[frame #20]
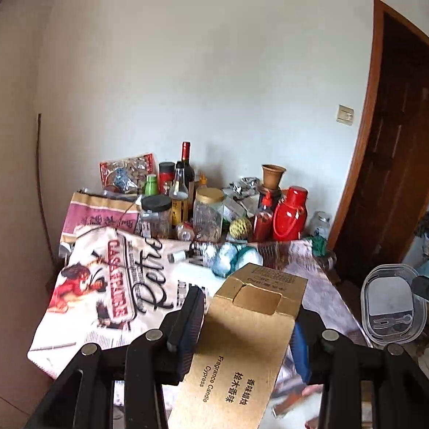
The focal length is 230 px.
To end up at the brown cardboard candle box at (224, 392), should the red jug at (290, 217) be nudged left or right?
Left
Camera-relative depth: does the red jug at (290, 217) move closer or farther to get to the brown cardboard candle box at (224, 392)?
Closer
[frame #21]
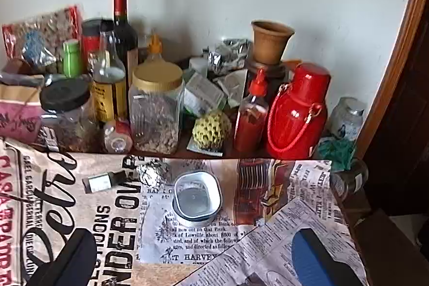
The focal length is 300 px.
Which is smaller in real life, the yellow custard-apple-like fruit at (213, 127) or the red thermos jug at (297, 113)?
The yellow custard-apple-like fruit
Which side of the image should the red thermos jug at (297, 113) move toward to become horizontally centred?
Left
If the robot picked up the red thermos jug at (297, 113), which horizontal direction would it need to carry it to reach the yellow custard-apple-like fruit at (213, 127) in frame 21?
Left
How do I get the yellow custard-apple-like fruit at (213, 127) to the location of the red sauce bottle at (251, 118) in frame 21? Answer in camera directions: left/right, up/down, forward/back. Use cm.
7.3 centimetres to the right, 1.7 centimetres up and 0.3 centimetres back
